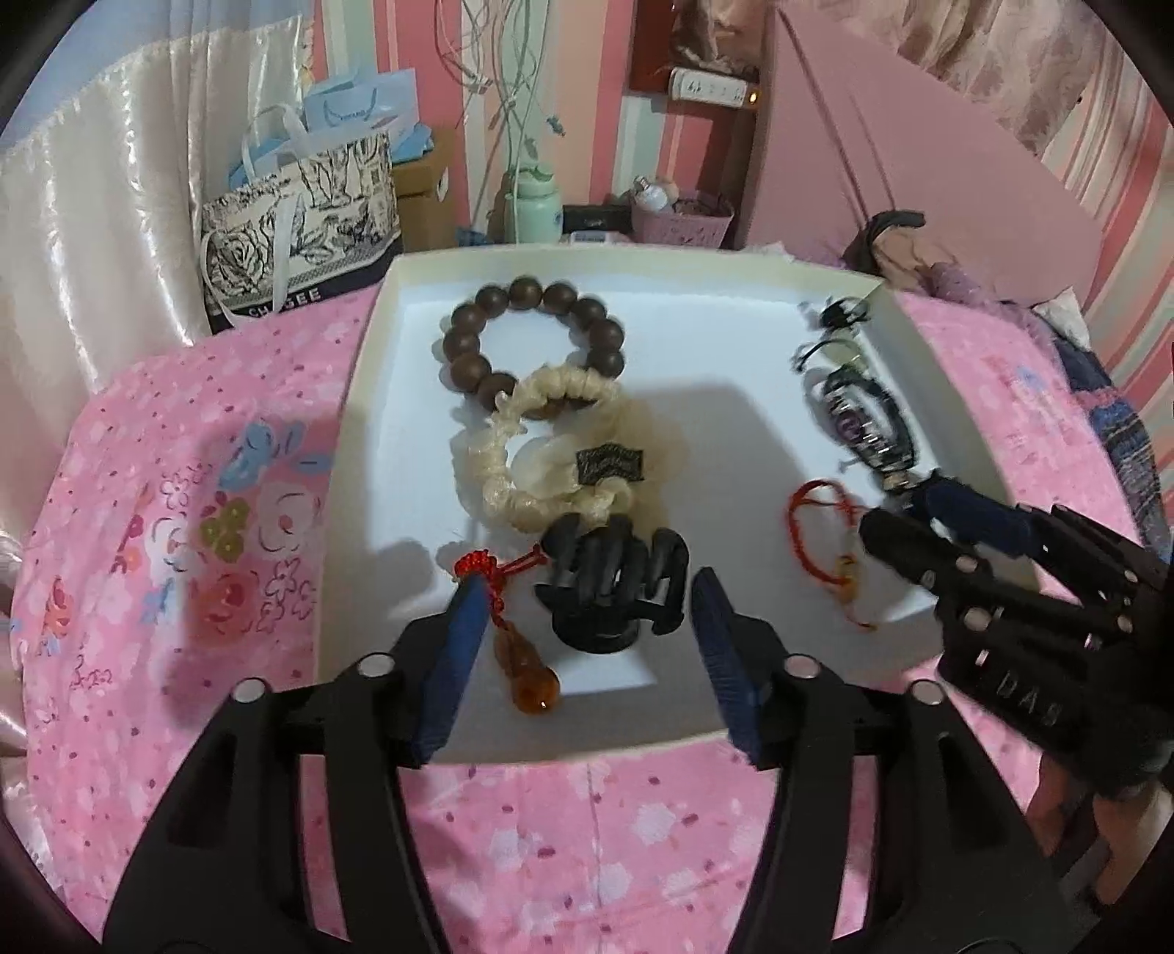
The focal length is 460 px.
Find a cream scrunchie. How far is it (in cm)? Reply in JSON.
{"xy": [532, 494], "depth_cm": 16.5}
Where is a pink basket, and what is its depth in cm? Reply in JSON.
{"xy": [666, 227], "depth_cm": 77.4}
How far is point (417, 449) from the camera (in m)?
0.19
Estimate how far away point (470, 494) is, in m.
0.18
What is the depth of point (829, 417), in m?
0.23
